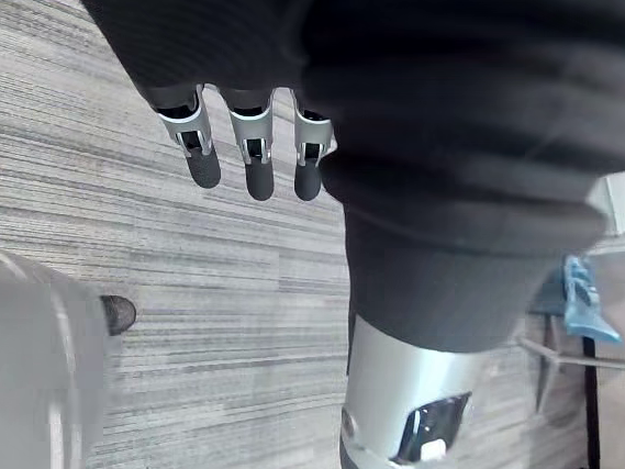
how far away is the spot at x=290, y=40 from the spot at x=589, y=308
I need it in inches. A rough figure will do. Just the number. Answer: 53
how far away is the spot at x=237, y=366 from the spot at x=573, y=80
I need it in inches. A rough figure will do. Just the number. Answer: 26
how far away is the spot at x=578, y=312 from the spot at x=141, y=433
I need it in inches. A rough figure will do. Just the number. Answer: 48
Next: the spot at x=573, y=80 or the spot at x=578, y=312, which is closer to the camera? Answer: spot at x=573, y=80
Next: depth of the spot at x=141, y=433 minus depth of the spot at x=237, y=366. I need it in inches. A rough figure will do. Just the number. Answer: -4
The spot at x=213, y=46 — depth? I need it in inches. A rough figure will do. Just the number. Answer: 3
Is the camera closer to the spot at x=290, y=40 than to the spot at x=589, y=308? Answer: yes
